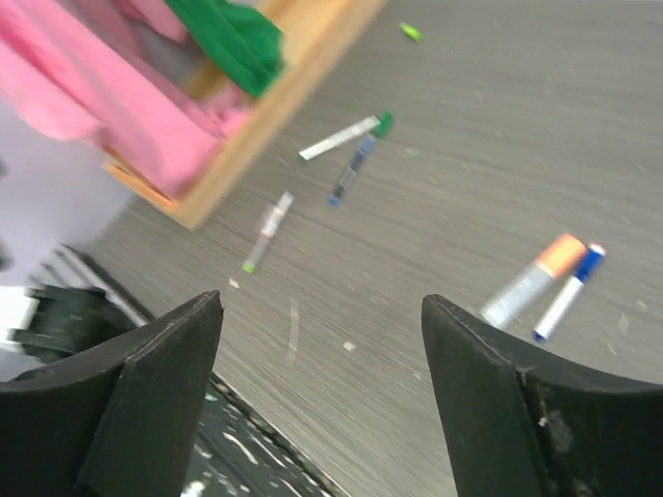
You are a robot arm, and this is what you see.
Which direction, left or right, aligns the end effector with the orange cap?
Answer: right
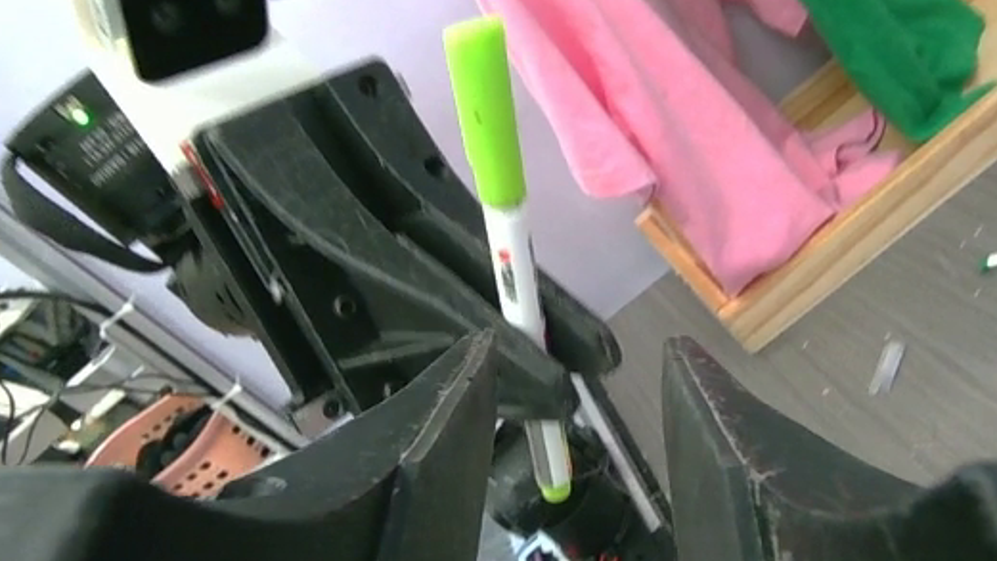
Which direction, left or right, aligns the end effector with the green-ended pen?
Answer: left
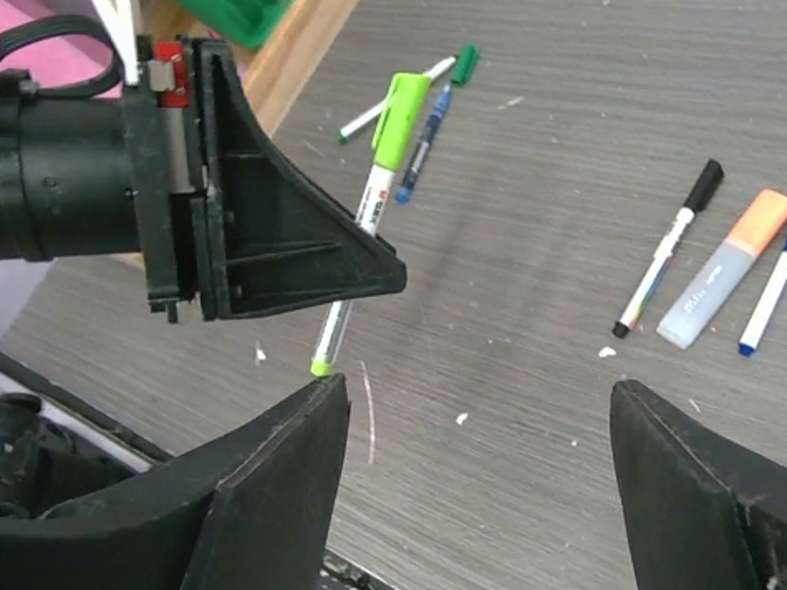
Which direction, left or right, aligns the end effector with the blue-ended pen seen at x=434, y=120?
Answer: left
